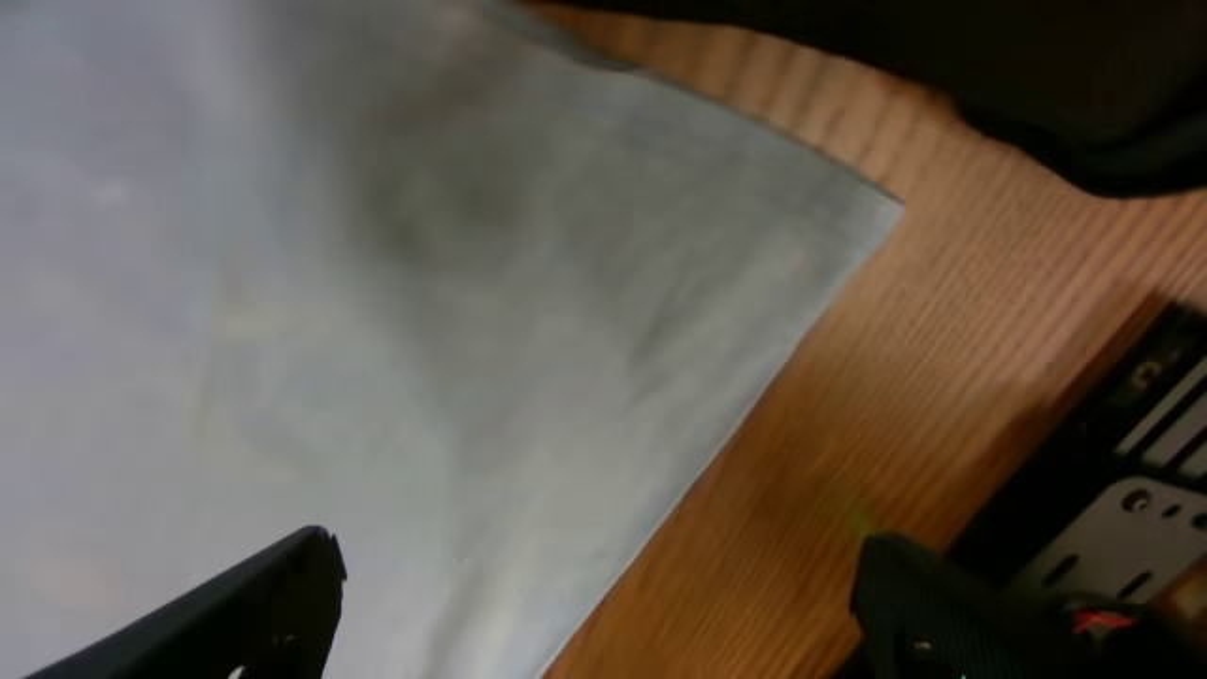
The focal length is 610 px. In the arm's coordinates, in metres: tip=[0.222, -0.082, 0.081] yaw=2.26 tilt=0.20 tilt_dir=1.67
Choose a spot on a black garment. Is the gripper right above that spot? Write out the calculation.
Black garment: at (1070, 74)
Spot straight below the gripper: (547, 302)
Gap right in the image ~ 0.106 m
Gap up in the image ~ 0.061 m
Image right, in the arm's axes = (cos(yaw), sin(yaw)) = (cos(2.26), sin(2.26)) = (-0.636, 0.772)
Image up, in the arm's axes = (-sin(yaw), cos(yaw)) = (-0.772, -0.636)
Move = gap right * image right + gap up * image up = 0.106 * (-0.636, 0.772) + 0.061 * (-0.772, -0.636) = (-0.115, 0.043) m
Target = tip + move = (0.222, -0.082) + (-0.115, 0.043) = (0.107, -0.039) m
Distance to move = sqrt((-0.115)**2 + 0.043**2) = 0.123 m
Lined up (within 0.02 m)? 0.123 >= 0.02, so no
